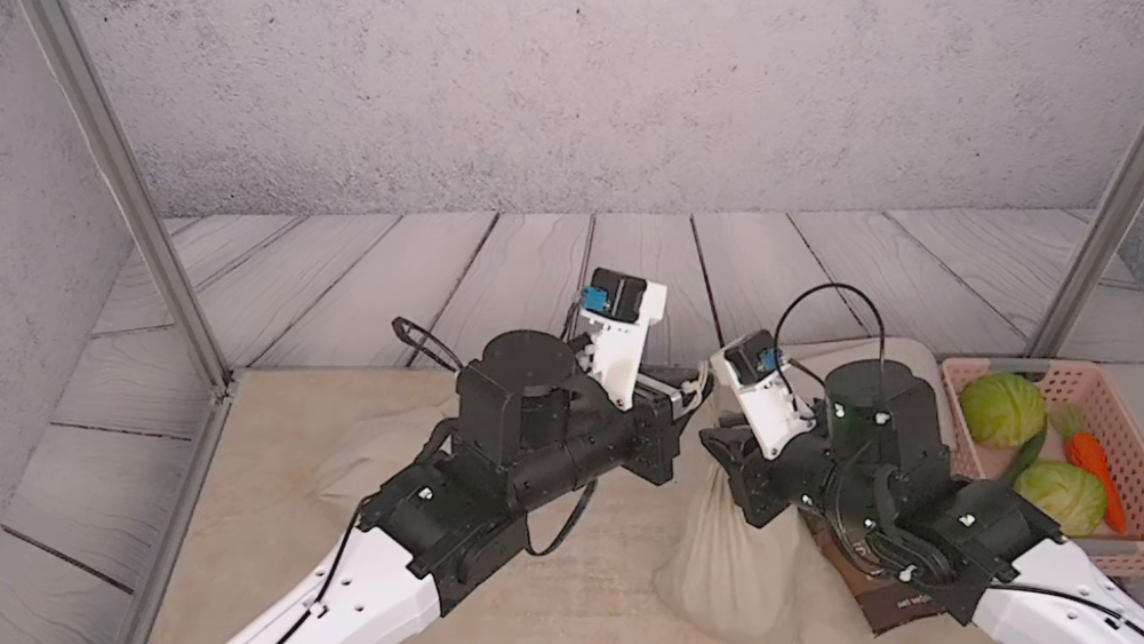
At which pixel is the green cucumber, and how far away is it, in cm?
(1028, 452), 111.7 cm
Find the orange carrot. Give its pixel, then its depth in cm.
(1085, 450), 110.4 cm
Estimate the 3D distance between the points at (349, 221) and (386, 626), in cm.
73.4
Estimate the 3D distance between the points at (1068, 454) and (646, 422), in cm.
78.8
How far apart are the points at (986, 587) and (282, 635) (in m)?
0.404
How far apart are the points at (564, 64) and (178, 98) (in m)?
0.433
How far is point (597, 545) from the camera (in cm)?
104.8
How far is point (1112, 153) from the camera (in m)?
1.019
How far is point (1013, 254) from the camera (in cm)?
113.2
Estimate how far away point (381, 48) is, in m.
0.929
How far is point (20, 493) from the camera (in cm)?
83.5
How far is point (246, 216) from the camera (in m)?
1.079
